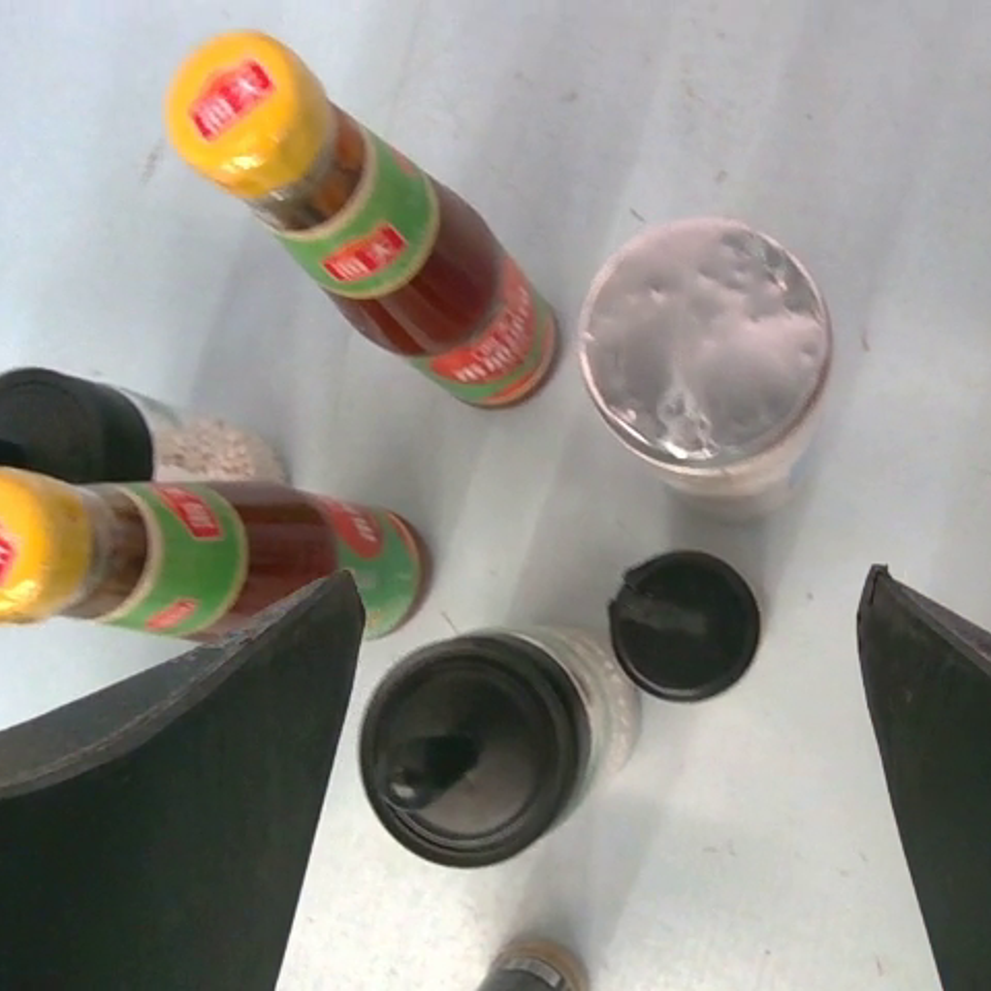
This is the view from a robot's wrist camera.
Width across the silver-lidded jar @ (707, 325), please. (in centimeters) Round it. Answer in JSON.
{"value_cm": 6}
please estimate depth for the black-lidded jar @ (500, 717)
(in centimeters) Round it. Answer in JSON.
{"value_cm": 23}
